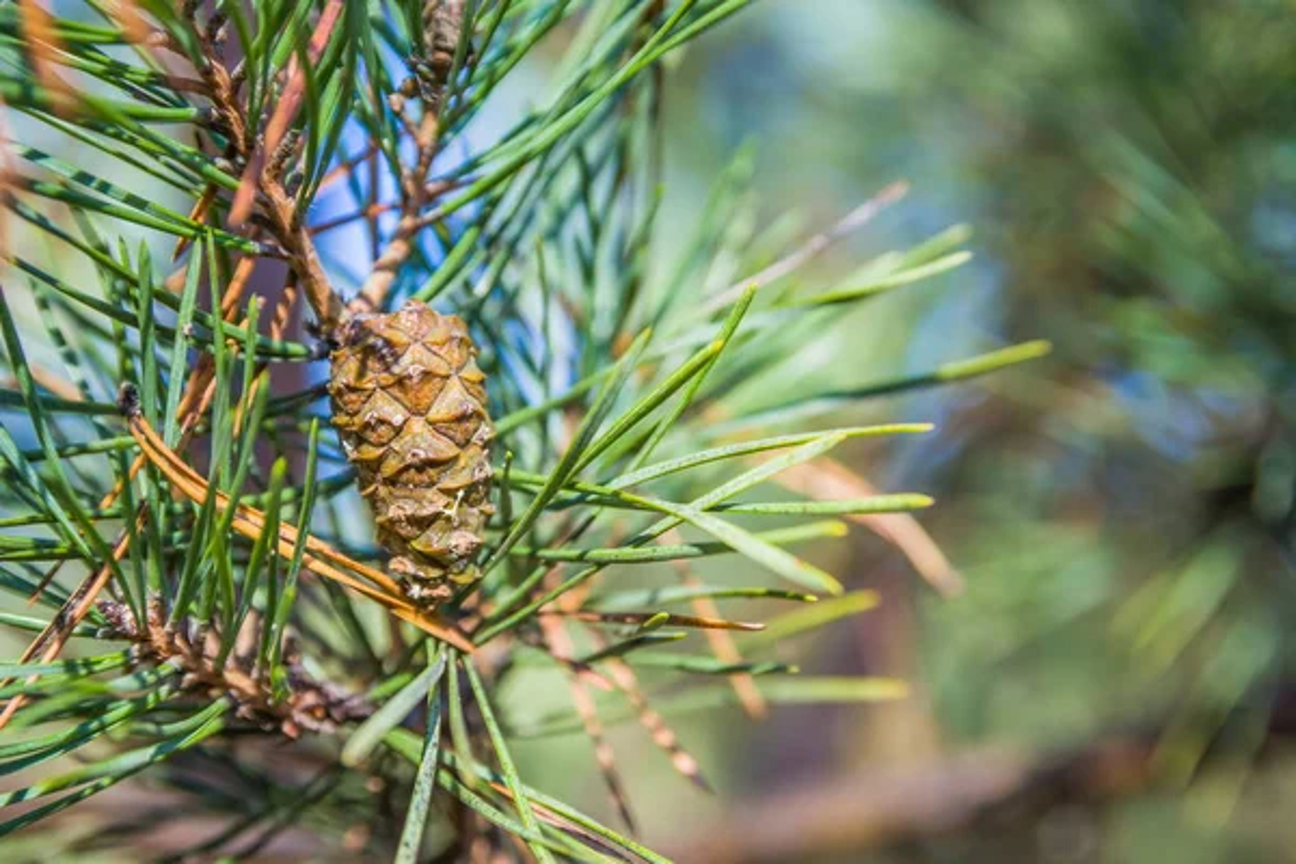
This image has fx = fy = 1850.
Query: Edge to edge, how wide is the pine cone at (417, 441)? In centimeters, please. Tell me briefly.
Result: Roughly 2.2 centimetres.
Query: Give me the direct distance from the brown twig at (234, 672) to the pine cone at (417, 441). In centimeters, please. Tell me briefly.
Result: About 4.4 centimetres apart.
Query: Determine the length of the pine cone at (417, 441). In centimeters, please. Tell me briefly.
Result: close to 4.2 centimetres
